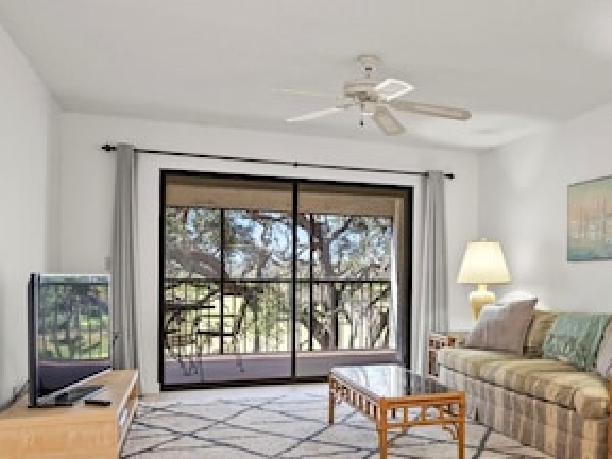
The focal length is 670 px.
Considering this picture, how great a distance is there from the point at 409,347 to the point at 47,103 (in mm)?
3870

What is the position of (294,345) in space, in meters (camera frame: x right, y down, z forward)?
(-0.09, 1.16, 6.75)

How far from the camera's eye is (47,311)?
13.1 ft

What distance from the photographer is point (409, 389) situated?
3895 mm

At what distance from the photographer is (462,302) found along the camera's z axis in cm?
698

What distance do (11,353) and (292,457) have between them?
188 centimetres

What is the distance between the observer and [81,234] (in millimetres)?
6383

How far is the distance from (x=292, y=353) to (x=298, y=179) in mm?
1731

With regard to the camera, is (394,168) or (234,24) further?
(394,168)

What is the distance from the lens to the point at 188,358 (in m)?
6.91

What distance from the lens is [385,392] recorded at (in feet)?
12.6

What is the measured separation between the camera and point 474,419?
188 inches

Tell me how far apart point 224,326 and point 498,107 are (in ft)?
11.5

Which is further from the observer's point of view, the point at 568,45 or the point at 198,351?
the point at 198,351

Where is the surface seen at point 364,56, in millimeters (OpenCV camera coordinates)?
(382, -1056, 4211)

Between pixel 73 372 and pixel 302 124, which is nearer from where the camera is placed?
pixel 73 372

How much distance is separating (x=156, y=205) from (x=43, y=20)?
256 centimetres

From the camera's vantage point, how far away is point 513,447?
13.1 ft

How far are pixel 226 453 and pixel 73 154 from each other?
332cm

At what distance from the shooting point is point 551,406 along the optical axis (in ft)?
12.5

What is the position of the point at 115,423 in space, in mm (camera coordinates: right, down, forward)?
(-990, 1061, 3840)
